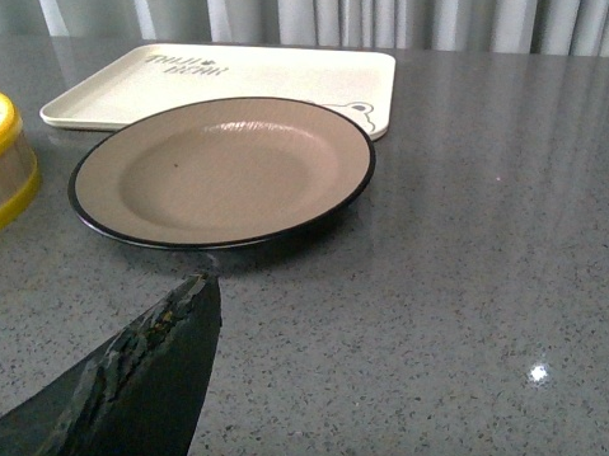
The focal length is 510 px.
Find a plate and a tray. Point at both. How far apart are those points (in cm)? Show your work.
Plate: pixel (228, 173), depth ≈ 41.9 cm
Tray: pixel (158, 78), depth ≈ 65.8 cm
Gap in the image plane ≈ 20.4 cm
Depth gap = 65.8 - 41.9 = 23.9 cm
Total distance = √(gap in the image plane² + depth gap²) = √(20.4² + 23.9²) = 31.4 cm
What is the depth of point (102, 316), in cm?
31.0
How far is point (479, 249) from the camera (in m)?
0.375
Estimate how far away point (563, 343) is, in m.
0.299
